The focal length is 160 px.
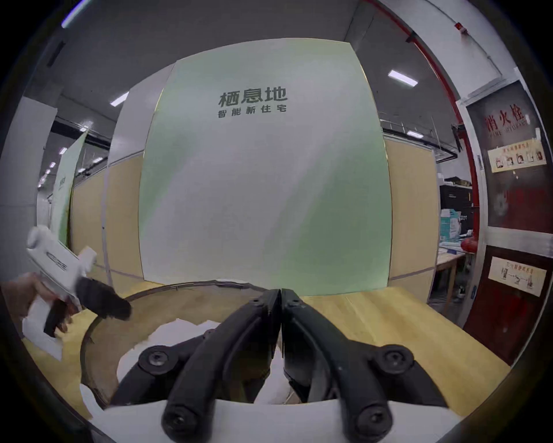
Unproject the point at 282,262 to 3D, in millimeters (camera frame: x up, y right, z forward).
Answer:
(-147, 24, 581)

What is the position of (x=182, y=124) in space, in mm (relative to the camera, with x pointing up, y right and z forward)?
(455, -436, 594)

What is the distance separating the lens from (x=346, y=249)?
0.56 metres

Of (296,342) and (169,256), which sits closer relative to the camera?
(296,342)

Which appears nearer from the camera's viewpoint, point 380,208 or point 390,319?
point 390,319

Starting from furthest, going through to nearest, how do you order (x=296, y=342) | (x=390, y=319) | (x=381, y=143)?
(x=381, y=143)
(x=390, y=319)
(x=296, y=342)

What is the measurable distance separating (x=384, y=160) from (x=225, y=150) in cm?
64.2

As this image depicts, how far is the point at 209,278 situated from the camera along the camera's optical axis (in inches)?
23.55

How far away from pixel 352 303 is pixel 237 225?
49.8cm

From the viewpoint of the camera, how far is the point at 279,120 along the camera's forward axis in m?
0.57

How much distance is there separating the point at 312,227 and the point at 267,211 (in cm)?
17.0

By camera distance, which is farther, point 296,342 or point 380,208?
point 380,208

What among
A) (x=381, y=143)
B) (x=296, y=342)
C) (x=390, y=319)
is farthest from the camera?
(x=381, y=143)

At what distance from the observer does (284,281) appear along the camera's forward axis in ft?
1.91

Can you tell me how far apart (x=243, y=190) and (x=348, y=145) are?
1.457 ft

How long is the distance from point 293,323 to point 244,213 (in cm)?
53.4

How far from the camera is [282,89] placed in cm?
57.2

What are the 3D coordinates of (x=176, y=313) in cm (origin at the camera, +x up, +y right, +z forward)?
(-29.7, -32.3, 41.3)

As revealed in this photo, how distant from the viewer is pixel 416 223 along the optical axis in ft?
1.86

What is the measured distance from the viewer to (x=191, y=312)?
434 millimetres

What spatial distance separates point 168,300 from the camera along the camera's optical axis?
0.49m

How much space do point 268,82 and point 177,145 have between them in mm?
505

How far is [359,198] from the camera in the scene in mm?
558
